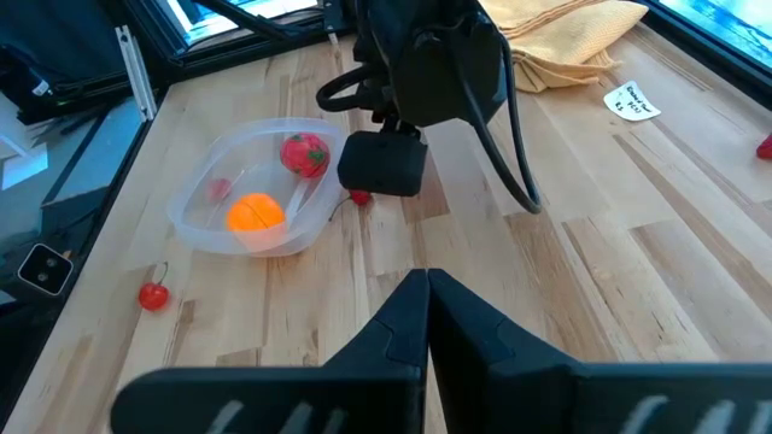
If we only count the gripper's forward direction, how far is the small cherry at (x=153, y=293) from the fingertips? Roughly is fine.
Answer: Around 22 centimetres to go.
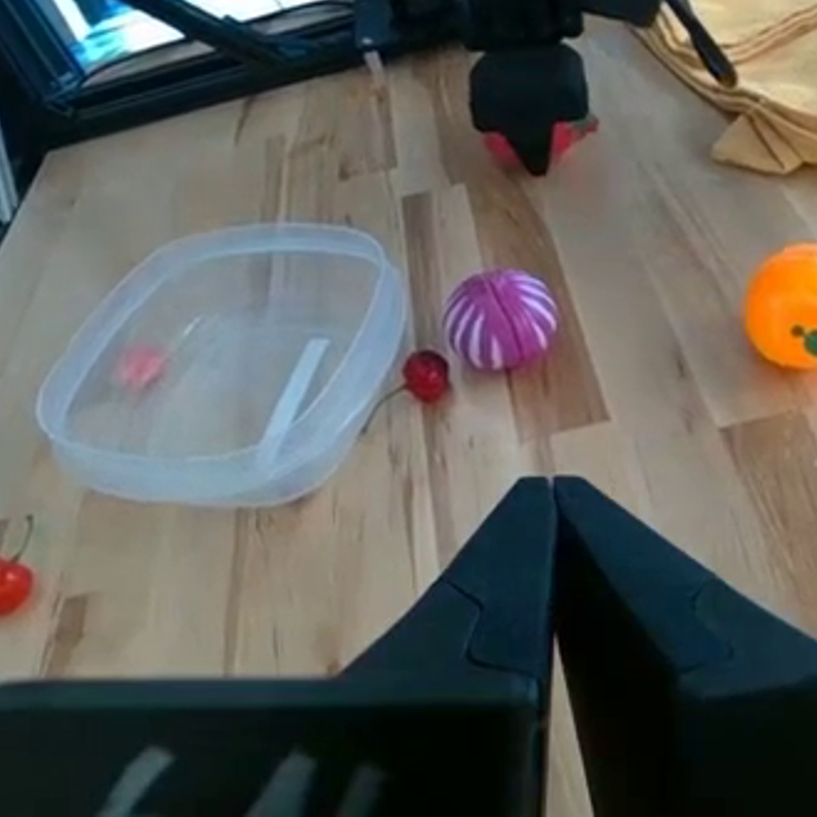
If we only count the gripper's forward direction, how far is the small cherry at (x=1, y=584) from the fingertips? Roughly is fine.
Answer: Around 21 centimetres to go.
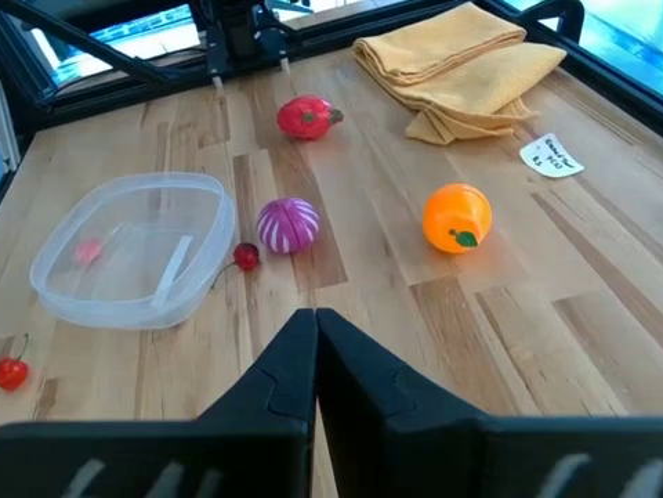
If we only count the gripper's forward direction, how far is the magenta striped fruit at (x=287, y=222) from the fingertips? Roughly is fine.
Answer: Around 29 centimetres to go.
